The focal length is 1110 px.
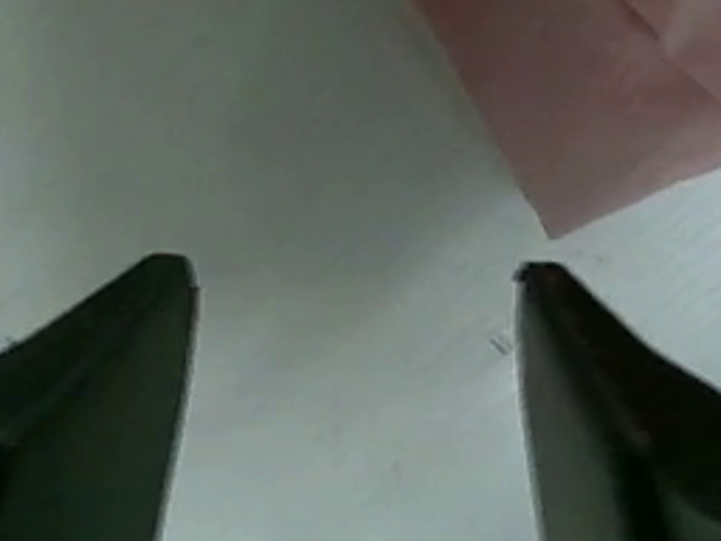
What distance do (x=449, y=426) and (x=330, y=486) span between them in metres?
0.03

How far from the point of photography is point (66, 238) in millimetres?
169

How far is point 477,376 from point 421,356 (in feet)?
0.05

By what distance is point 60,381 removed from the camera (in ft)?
0.33

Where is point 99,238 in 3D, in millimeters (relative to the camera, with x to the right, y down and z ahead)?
(-40, -5, 171)

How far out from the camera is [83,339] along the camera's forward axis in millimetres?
114

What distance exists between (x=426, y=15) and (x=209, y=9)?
3.0 centimetres

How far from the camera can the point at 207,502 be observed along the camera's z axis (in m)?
0.23

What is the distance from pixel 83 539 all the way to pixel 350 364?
10.6 centimetres

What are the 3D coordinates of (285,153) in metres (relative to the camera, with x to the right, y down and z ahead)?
(-0.011, -0.018, 0.167)

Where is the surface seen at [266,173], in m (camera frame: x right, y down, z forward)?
(-0.014, -0.015, 0.168)

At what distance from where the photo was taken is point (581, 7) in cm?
13.8

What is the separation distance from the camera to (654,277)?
208 mm

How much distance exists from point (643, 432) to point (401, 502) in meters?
0.16

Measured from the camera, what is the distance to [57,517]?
95mm

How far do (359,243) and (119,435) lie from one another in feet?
0.25

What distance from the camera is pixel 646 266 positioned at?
0.20m

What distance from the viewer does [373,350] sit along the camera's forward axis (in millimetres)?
205
